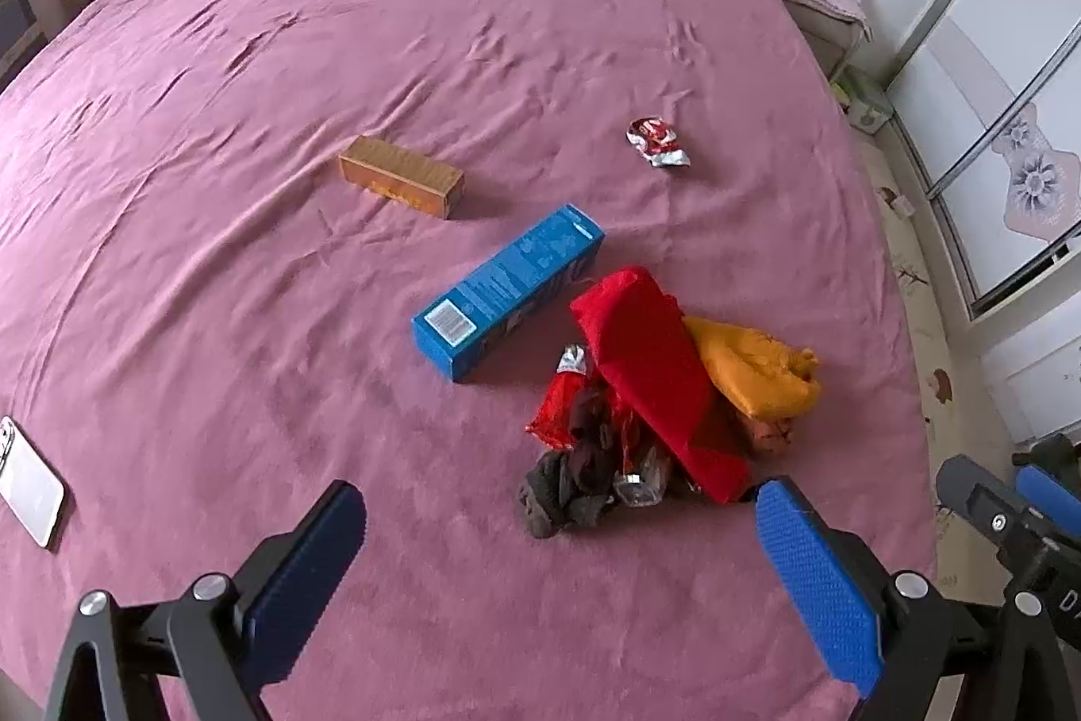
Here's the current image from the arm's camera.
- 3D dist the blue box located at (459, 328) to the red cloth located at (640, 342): 13.3 centimetres
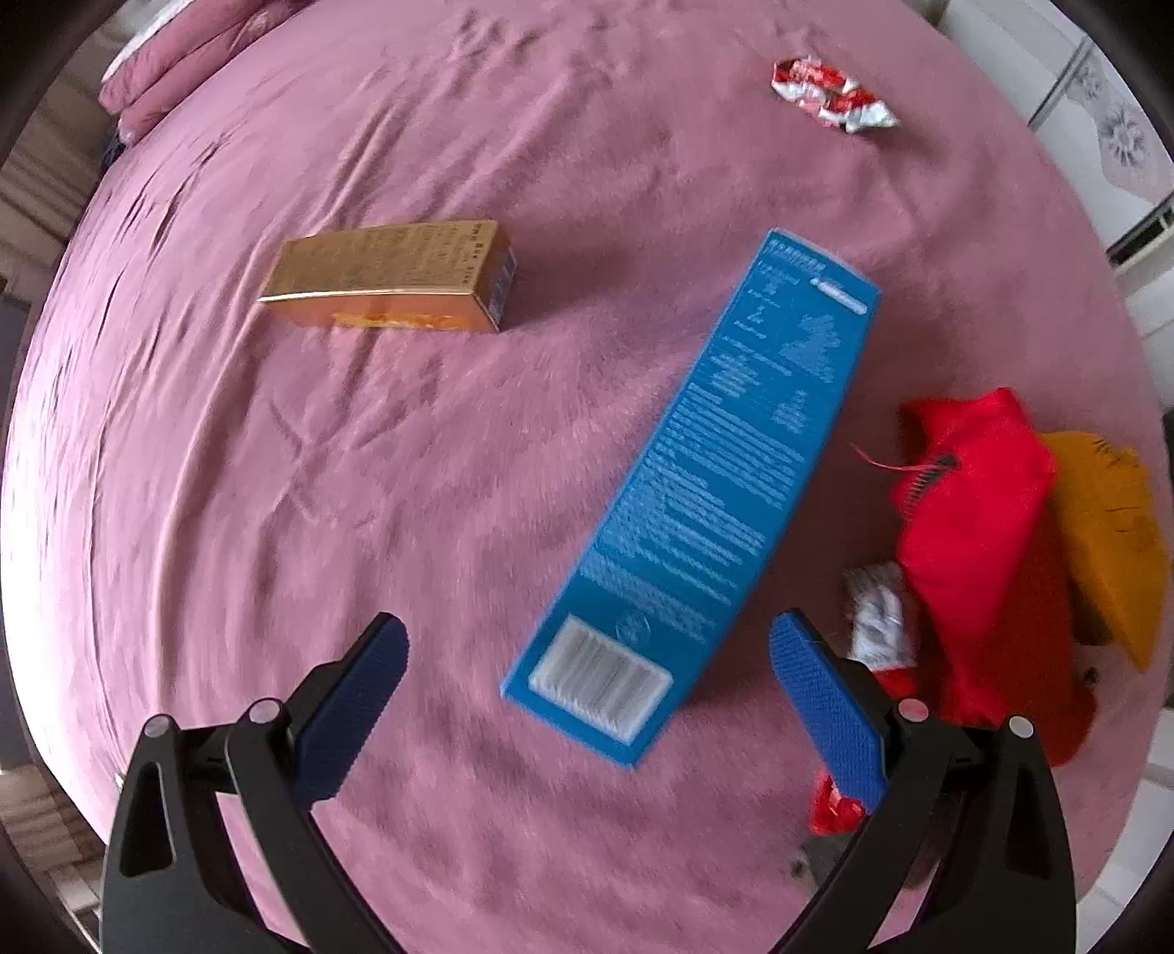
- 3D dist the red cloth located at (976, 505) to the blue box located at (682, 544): 8.3 centimetres
